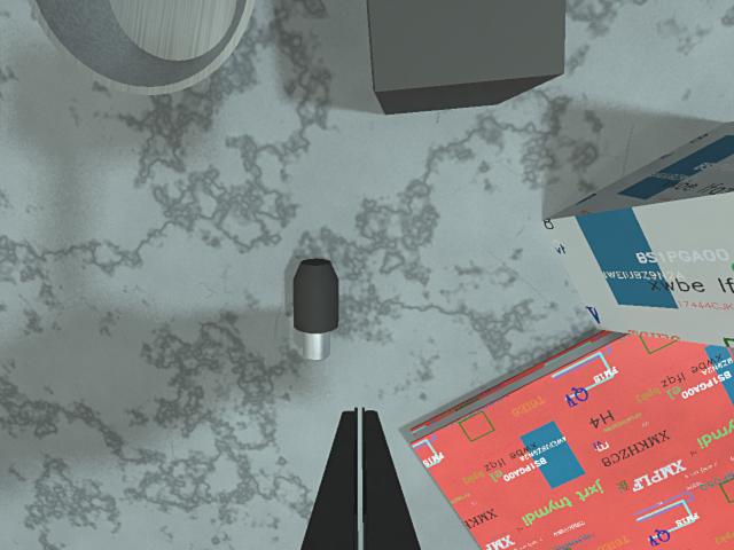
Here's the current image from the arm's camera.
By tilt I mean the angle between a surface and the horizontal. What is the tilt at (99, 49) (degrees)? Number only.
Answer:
63
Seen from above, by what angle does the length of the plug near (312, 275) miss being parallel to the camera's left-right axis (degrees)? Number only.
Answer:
89
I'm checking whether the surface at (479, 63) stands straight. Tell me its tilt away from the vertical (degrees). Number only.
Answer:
90
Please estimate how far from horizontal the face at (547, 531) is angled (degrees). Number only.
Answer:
0
